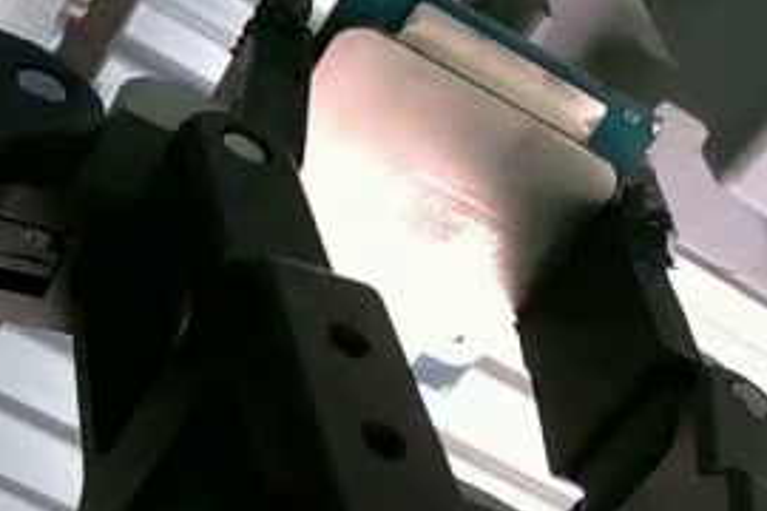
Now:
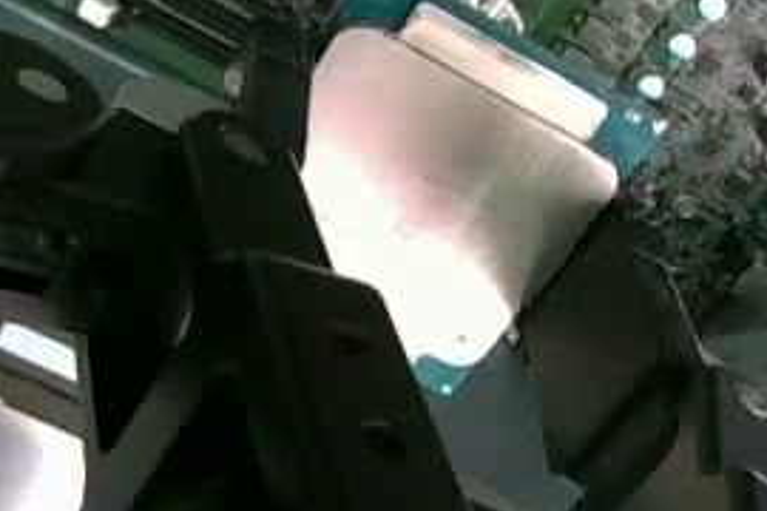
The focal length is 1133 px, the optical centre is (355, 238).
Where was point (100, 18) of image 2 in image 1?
out of view
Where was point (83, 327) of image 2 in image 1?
on the gripper
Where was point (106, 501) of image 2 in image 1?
on the gripper
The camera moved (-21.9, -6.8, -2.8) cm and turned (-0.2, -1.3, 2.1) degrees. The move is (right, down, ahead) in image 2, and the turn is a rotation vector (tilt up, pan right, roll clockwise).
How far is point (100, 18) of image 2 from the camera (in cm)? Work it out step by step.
Same point in image 1: out of view, so can't triangulate
Estimated depth ≈ 31.6 cm
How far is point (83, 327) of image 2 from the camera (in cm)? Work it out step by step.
Same point in image 1: it moves with the camera, so can't triangulate
Estimated depth ≈ 10.7 cm
